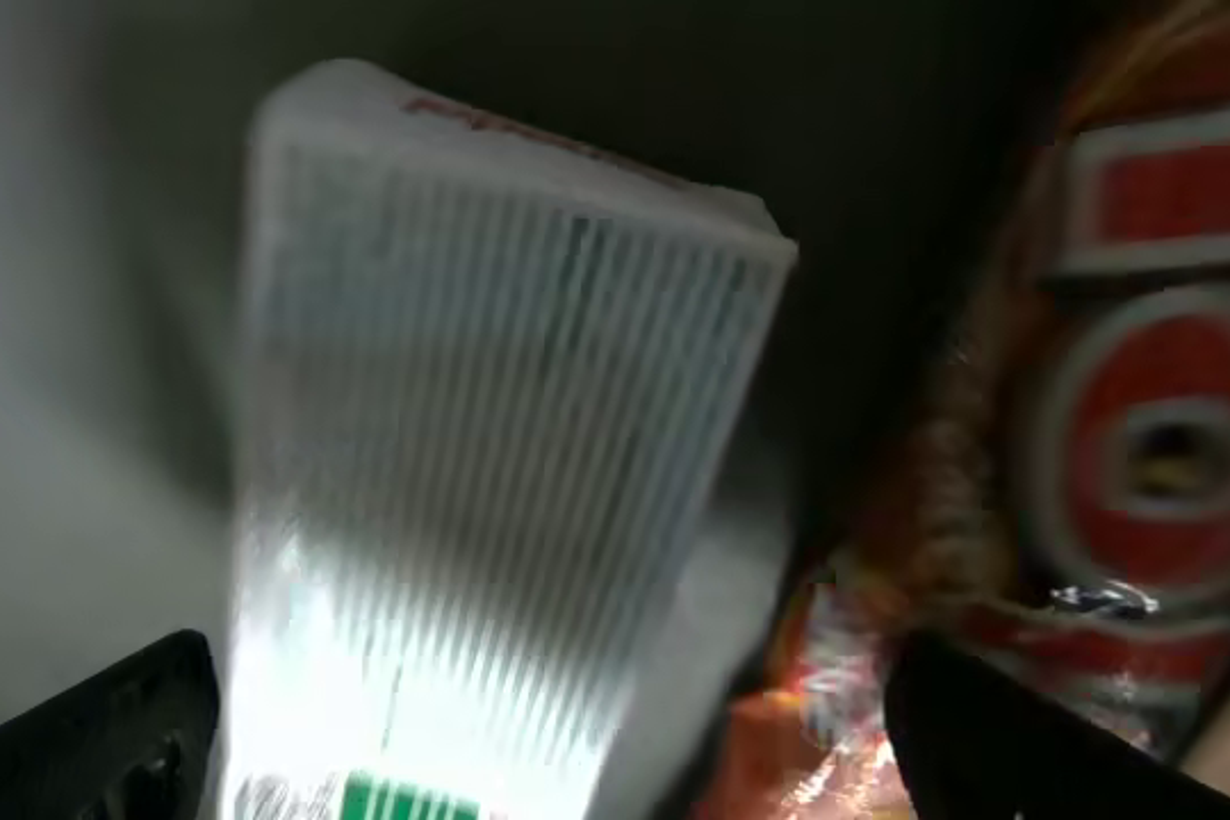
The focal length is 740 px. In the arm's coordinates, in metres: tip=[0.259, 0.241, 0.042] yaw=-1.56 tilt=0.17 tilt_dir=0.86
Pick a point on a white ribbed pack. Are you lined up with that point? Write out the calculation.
White ribbed pack: at (502, 411)
Spot straight below the gripper: (543, 671)
Error right in the picture ≈ -0.005 m
Error up in the picture ≈ 0.037 m
Picture right, in the arm's axes = (cos(yaw), sin(yaw)) = (cos(-1.56), sin(-1.56)) = (0.011, -1.000)
Picture up, in the arm's axes = (-sin(yaw), cos(yaw)) = (1.000, 0.011)
Move = error right * picture right + error up * picture up = -0.005 * (0.011, -1.000) + 0.037 * (1.000, 0.011) = (0.037, 0.005) m
Target = tip + move = (0.259, 0.241) + (0.037, 0.005) = (0.296, 0.246) m
Distance to move = sqrt(0.037^2 + 0.005^2) = 0.037 m
Lined up (within 0.02 m)? 0.037 >= 0.02, so no
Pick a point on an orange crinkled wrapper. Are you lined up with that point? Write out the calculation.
Orange crinkled wrapper: at (841, 707)
Spot straight below the gripper: (543, 671)
Error right in the picture ≈ 0.039 m
Error up in the picture ≈ -0.005 m
Picture right, in the arm's axes = (cos(yaw), sin(yaw)) = (cos(-1.56), sin(-1.56)) = (0.011, -1.000)
Picture up, in the arm's axes = (-sin(yaw), cos(yaw)) = (1.000, 0.011)
Move = error right * picture right + error up * picture up = 0.039 * (0.011, -1.000) + (-0.005) * (1.000, 0.011) = (-0.005, -0.039) m
Target = tip + move = (0.259, 0.241) + (-0.005, -0.039) = (0.254, 0.202) m
Distance to move = sqrt((-0.005)^2 + (-0.039)^2) = 0.039 m
Lined up (within 0.02 m)? 0.039 >= 0.02, so no
